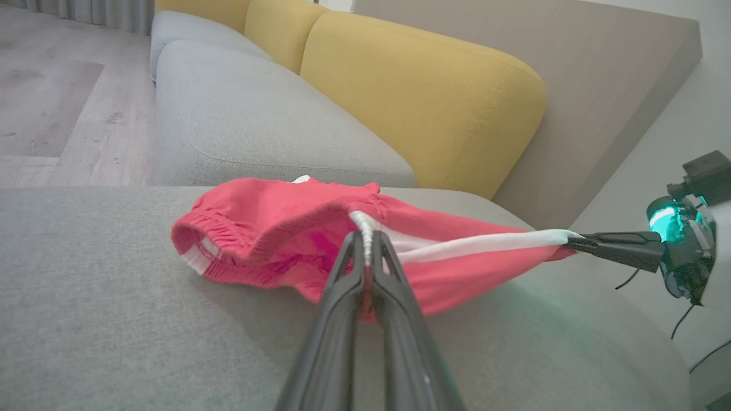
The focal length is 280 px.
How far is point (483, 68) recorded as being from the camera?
67.6cm

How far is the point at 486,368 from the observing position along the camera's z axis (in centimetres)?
22.5

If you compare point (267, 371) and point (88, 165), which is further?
point (88, 165)

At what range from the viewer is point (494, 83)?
66.3 centimetres

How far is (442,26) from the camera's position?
3.647 ft

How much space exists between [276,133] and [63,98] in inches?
47.81

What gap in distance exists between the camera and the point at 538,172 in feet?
2.796

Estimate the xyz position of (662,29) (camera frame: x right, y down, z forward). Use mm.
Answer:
(710, -454, 612)

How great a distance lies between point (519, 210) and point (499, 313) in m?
0.723

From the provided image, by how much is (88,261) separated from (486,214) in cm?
56.1

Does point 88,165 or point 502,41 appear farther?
point 502,41

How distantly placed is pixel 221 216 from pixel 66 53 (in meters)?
2.269

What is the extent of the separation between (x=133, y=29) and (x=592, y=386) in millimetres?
3645

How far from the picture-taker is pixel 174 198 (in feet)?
0.893

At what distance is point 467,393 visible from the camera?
200mm

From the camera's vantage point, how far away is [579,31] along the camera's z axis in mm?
748

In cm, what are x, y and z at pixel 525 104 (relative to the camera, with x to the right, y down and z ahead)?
(41.2, -29.4, 70.9)

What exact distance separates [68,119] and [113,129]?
15.5 centimetres

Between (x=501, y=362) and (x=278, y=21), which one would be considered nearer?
(x=501, y=362)

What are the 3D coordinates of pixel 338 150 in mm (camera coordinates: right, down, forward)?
(-60, -151, 622)

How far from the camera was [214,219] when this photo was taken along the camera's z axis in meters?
0.182

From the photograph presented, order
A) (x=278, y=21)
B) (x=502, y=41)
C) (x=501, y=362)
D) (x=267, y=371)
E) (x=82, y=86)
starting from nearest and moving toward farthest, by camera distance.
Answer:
(x=267, y=371)
(x=501, y=362)
(x=502, y=41)
(x=82, y=86)
(x=278, y=21)

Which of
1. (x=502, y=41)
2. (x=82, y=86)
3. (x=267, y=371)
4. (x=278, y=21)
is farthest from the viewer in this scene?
(x=278, y=21)
